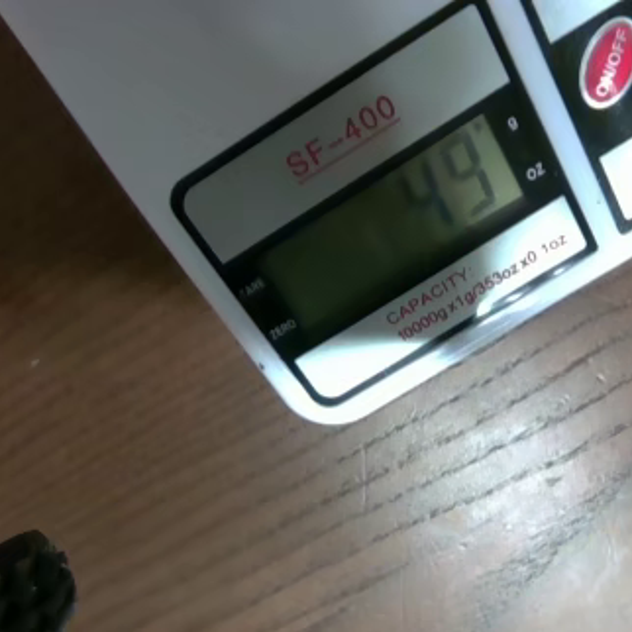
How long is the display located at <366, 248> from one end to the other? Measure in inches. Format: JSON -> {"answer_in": 2.1}
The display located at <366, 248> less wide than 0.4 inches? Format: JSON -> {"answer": false}
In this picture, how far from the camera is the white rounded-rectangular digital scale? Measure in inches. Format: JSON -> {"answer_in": 4.8}
